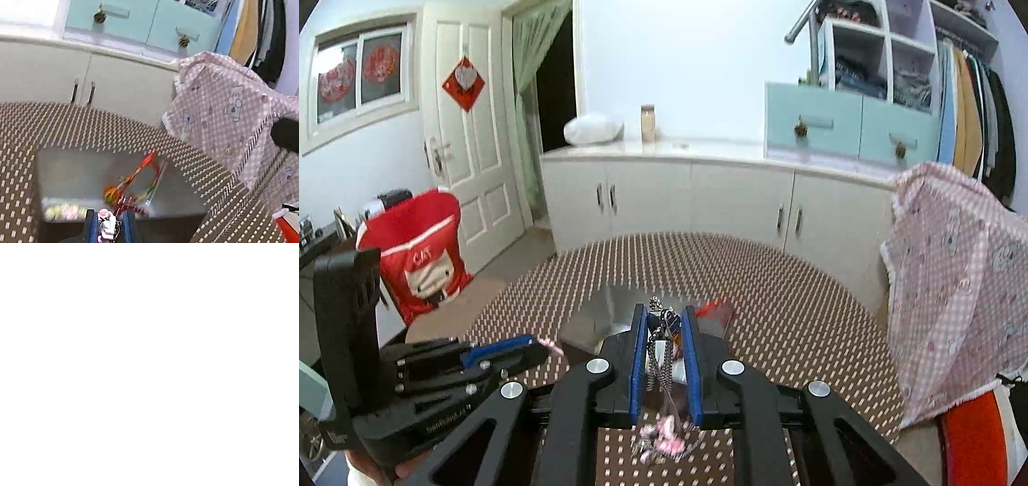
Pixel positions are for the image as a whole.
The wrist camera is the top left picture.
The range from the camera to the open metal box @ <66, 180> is 247 millimeters.
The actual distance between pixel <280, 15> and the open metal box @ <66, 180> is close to 1500 millimeters.
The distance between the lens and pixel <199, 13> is 1173 millimeters.
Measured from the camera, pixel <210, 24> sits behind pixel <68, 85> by 241 millimeters.
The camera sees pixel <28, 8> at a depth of 1170 millimeters.
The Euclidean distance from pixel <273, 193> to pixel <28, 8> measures 1472 millimeters.
